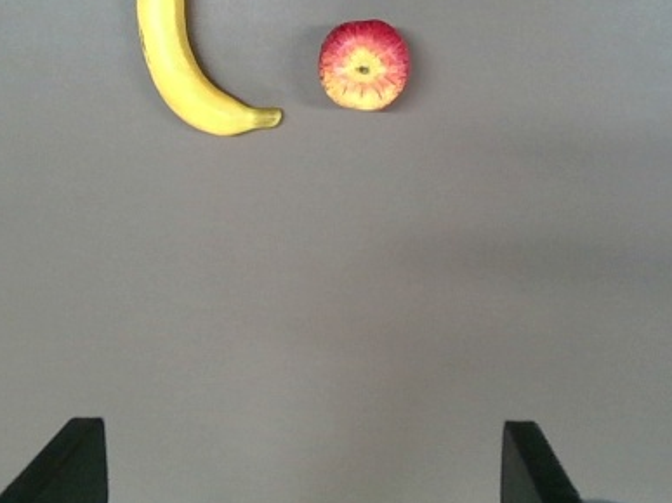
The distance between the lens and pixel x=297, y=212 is 62 centimeters.
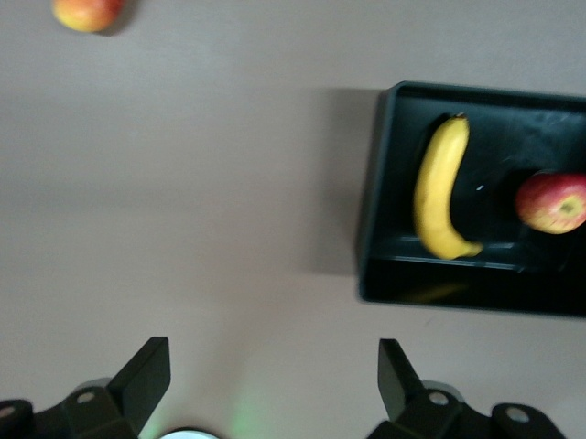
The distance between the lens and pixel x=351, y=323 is 55 centimeters.
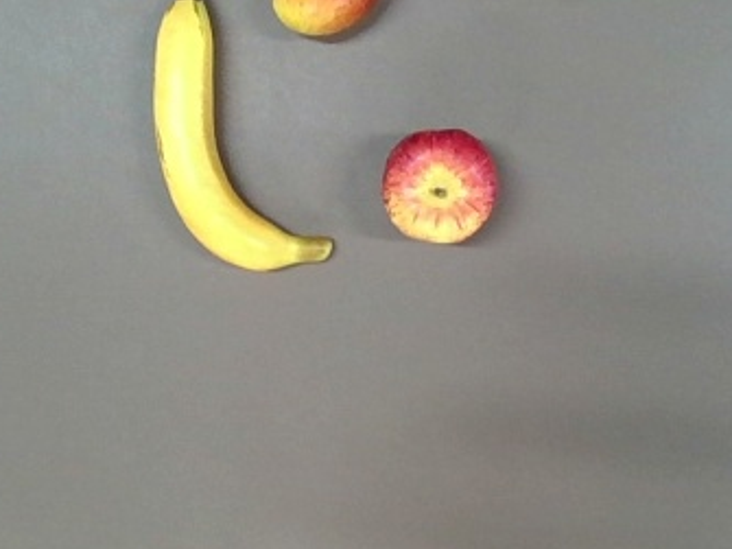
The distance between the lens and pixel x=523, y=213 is 59 centimeters.
